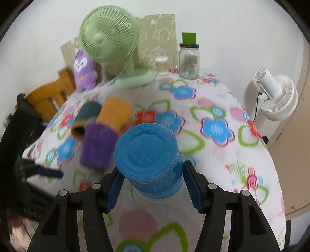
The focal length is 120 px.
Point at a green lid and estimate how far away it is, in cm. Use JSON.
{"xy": [189, 38], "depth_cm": 30.3}
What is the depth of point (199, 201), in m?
0.066
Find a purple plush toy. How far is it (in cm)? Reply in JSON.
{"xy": [84, 70], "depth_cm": 41.8}
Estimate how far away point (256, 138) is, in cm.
20.3
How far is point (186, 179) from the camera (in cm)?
10.0
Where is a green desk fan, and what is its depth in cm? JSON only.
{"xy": [110, 39], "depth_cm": 24.4}
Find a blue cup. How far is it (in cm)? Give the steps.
Location: (149, 155)
Edges: (118, 171), (180, 153)
Apparent size = √((180 - 118)² + (171 - 153)²) = 65 px
Physical size ≈ 5.1 cm
Distance from the camera = focal length × physical size / apparent size = 120 × 5.1 / 65 = 9.4 cm
